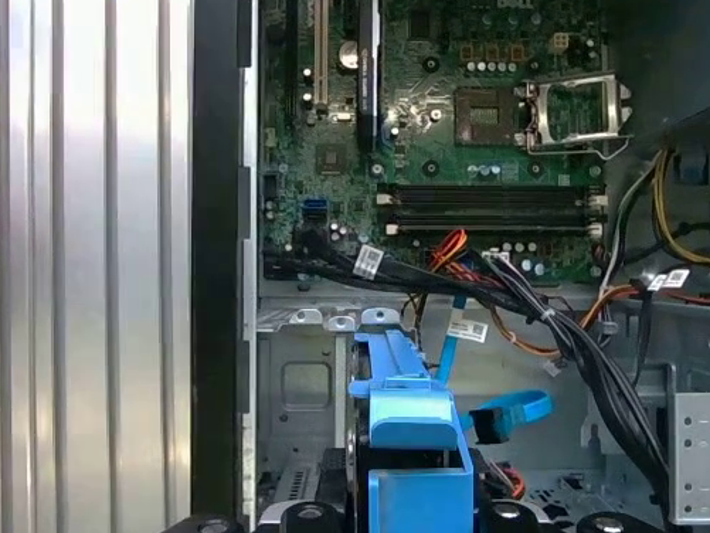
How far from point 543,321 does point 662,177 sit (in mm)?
143

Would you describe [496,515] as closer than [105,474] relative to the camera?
Yes

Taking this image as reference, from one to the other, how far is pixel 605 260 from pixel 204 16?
1.009 ft

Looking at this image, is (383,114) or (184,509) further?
(184,509)

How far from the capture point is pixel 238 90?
0.243 meters

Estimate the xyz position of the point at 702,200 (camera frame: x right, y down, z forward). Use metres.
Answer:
(0.258, -0.049, 0.410)

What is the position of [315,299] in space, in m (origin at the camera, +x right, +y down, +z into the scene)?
(-0.029, 0.024, 0.411)

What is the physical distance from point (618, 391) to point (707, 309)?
0.223 feet

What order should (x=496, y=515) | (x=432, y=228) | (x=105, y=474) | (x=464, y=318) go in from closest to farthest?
(x=496, y=515)
(x=464, y=318)
(x=432, y=228)
(x=105, y=474)

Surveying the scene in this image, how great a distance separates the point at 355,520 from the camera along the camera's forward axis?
0.118m

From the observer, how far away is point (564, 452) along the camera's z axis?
1.364 ft

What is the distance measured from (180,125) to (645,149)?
0.337m

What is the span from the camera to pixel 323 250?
347mm

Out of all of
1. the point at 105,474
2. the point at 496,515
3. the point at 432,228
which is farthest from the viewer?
the point at 105,474

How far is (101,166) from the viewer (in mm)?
418

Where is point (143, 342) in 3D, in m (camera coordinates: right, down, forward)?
(-0.156, 0.056, 0.418)

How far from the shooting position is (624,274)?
0.408 m

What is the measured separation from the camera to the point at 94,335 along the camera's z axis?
0.418 meters

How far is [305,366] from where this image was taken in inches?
16.24

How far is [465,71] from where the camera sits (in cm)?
40.1

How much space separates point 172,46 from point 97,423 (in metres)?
0.286

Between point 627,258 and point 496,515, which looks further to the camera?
point 627,258

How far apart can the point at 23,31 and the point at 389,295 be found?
336 mm
